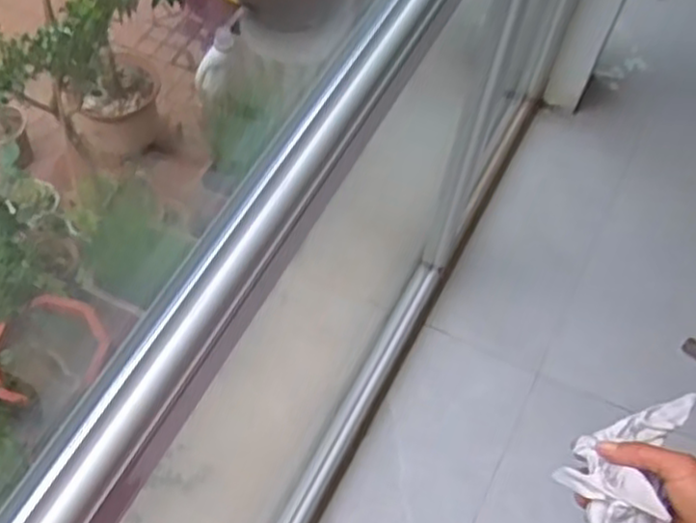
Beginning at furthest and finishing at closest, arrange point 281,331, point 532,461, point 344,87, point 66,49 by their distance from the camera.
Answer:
point 281,331 > point 532,461 > point 66,49 > point 344,87

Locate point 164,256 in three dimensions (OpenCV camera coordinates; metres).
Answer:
(-0.432, -0.010, 1.686)

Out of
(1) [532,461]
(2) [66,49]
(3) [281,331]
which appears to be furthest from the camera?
(3) [281,331]

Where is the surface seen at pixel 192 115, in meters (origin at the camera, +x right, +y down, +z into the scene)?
(-0.571, -0.512, 2.695)

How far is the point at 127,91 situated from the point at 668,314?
1651 millimetres

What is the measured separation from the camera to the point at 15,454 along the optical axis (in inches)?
45.37

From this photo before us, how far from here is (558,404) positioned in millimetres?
1728

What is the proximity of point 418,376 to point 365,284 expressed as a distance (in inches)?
10.52

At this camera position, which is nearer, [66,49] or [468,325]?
[66,49]

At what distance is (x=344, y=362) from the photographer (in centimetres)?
183.9

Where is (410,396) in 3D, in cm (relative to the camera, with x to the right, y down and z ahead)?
(14.0, 31.6, 169.3)

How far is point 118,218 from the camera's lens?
165.8 cm

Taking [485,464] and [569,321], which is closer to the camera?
[485,464]

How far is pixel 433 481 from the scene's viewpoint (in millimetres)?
1610

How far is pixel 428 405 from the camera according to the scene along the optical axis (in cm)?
169.0

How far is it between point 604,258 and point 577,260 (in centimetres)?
6.7

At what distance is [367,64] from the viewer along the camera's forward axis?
2.325 feet

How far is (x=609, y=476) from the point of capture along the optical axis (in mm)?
572

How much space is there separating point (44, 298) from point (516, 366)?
4.015 feet

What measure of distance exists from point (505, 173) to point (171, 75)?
1.311m

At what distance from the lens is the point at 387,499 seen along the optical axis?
156.7cm

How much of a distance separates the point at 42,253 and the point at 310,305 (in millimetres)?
805

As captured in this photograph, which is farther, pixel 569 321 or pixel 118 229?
pixel 569 321
